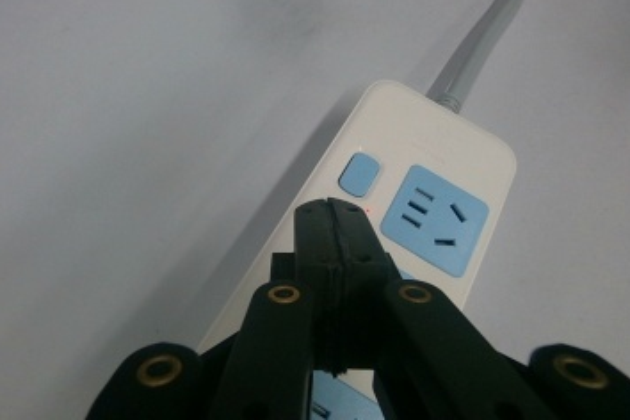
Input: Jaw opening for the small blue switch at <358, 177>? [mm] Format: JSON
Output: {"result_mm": 11}
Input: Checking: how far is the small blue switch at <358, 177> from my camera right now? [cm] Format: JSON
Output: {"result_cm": 14.7}
